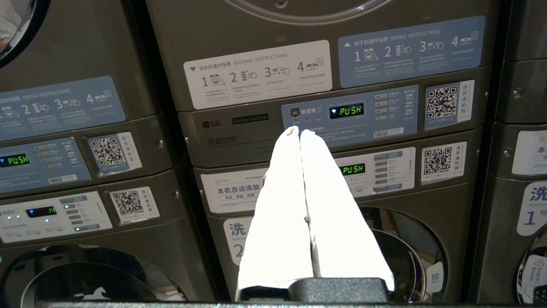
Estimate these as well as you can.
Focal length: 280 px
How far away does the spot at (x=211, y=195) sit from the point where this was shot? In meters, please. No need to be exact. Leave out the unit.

0.66

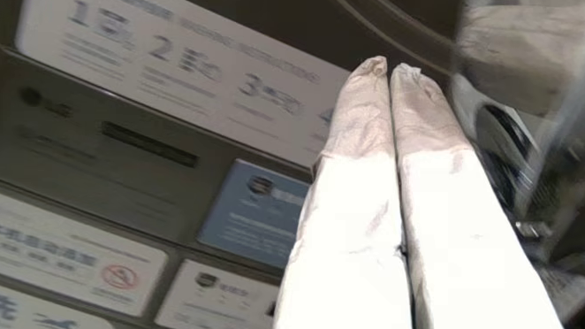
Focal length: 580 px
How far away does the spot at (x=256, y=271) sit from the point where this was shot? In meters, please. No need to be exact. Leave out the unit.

0.55

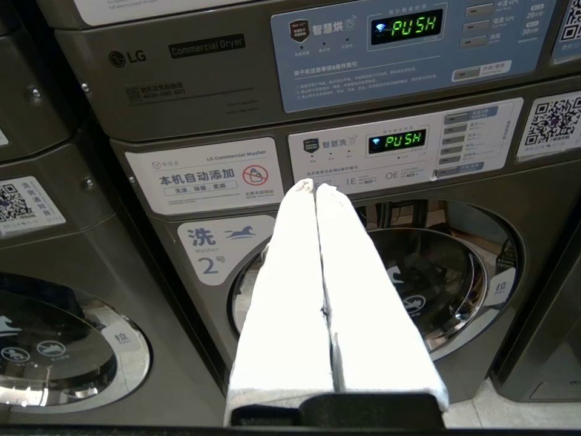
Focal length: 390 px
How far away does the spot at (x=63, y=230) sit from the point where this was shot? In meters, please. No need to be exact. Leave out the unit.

0.56

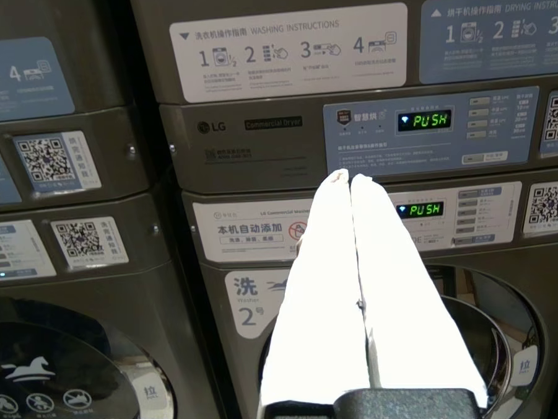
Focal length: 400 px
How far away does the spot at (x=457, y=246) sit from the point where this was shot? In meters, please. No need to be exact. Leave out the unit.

0.61

